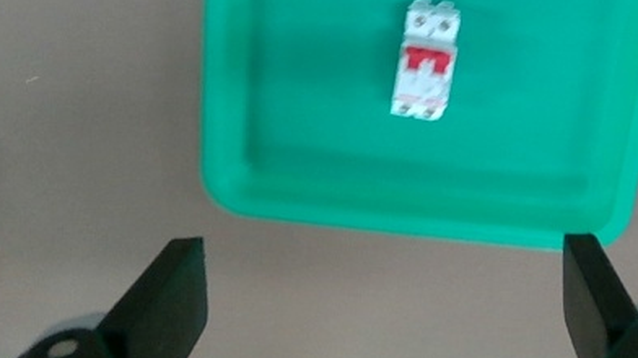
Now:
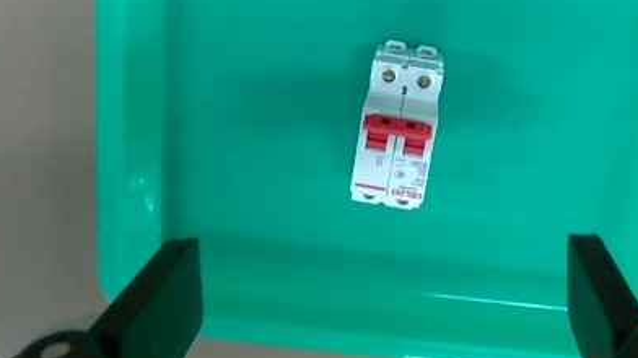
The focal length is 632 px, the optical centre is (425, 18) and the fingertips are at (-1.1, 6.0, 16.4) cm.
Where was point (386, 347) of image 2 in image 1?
[416, 225]
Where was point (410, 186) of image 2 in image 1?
[436, 97]
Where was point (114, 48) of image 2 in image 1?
[219, 1]
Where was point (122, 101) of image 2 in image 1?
[223, 42]
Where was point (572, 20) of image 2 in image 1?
out of view
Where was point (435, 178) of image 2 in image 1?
[451, 100]
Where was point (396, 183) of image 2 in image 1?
[426, 95]
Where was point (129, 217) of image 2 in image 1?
[225, 132]
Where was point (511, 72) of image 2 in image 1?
[508, 21]
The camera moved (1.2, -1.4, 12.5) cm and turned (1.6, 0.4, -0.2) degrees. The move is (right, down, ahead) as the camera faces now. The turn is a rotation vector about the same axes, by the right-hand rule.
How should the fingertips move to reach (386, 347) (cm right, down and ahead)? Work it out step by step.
In image 1: (416, 225)
Lens distortion: small
Without the rotation = (416, 225) rotated by (-1.6, -0.4, 0.2) degrees = (411, 245)
Disparity in y = 245 − 347 = -102 px
Pixels from centre = 245 − 18 = 227 px
Depth = (focal length × move down − pixels from centre × move ahead) / disparity = (632 × (-1.4) − 227 × 12.5) / (-102) = (-884.8 − 2837.5) / (-102) = -3722.3 / (-102) = 36.5 cm
Right of the camera ≈ -2.3 cm
Down from the camera ≈ 19.2 cm
From the fingertips = (right, down, depth) − fingertips = (-2.3, 19.2, 36.5) − (-1.1, 6.0, 16.4) = (-1.2, 13.2, 20.1) cm
Between the fingers? no
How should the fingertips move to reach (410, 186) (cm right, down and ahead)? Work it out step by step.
In image 1: (436, 97)
Lens distortion: small
Without the rotation = (436, 97) rotated by (-1.6, -0.4, 0.2) degrees = (431, 115)
Disparity in y = 115 − 186 = -71 px
Pixels from centre = 115 − 18 = 97 px
Depth = (focal length × move down − pixels from centre × move ahead) / disparity = (632 × (-1.4) − 97 × 12.5) / (-71) = (-884.8 − 1212.5) / (-71) = -2097.3 / (-71) = 29.5 cm
Right of the camera = (x − centre x) × depth / focal length = (410 − 425) × 29.5 / 632 = -0.7 cm
Down from the camera = (y − centre y) × depth / focal length = (186 − 18) × 29.5 / 632 = 7.8 cm
From the fingertips = (right, down, depth) − fingertips = (-0.7, 7.8, 29.5) − (-1.1, 6.0, 16.4) = (0.4, 1.8, 13.1) cm
Between the fingers? no
